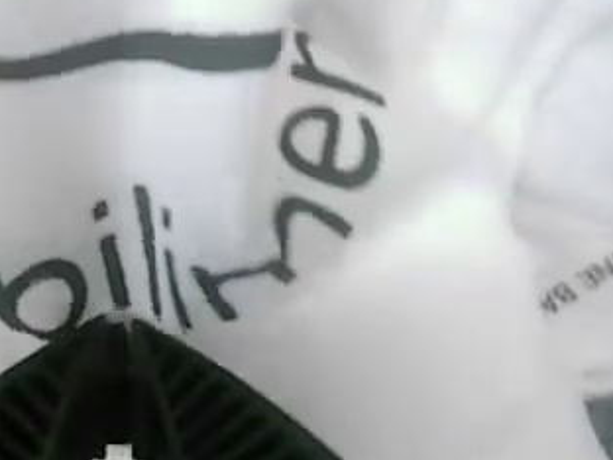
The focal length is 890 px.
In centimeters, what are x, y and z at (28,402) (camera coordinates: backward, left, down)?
(-10.9, 3.5, 2.2)

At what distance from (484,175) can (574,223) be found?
0.017 meters

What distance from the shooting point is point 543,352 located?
6.25 inches

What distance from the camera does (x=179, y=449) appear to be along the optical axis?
105 mm

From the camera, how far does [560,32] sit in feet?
0.439

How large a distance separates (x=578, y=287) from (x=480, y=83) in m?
0.041

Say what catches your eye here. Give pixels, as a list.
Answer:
- white shirt (146, 6)

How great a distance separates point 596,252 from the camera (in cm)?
15.1

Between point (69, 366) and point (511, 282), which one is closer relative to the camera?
point (69, 366)

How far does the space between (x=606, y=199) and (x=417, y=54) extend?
39 millimetres

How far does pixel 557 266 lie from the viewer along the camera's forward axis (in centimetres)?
15.2

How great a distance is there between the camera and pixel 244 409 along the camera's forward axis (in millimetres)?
112

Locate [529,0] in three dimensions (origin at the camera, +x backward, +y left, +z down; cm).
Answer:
(-13.0, -3.1, -3.2)

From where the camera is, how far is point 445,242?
0.148 metres

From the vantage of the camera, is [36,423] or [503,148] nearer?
[36,423]

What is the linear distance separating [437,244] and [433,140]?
0.018 meters

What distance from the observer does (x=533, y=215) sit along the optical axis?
0.148 meters

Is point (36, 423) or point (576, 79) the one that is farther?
point (576, 79)
